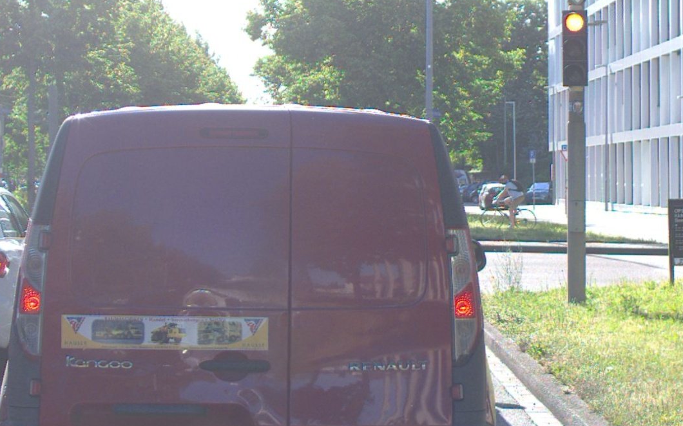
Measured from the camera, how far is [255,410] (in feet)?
24.5

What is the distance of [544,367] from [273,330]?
950cm

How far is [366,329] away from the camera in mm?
7511

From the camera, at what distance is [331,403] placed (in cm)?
748

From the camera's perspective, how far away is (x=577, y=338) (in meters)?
18.3

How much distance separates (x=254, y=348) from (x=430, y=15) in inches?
2321

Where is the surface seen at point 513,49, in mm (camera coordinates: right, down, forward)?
(5341, -5045, 68669)

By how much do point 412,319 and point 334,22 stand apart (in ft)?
194

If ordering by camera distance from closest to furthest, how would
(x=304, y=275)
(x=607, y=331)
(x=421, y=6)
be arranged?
1. (x=304, y=275)
2. (x=607, y=331)
3. (x=421, y=6)

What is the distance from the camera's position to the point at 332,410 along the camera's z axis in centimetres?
748

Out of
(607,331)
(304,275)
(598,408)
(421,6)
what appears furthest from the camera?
(421,6)

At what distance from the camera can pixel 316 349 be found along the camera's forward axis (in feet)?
24.5

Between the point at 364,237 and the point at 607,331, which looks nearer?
the point at 364,237

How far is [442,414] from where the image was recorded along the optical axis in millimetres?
7521

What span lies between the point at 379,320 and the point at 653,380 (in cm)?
784

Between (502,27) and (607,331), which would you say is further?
(502,27)

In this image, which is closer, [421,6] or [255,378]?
[255,378]

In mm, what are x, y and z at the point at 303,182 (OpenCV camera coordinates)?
(-131, -103, 7522)

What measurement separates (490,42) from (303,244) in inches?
2392

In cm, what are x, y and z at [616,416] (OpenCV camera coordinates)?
(165, 121, 1326)

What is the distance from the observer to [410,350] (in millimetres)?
7490

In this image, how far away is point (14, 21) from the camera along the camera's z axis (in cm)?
6920

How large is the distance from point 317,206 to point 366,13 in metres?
59.9
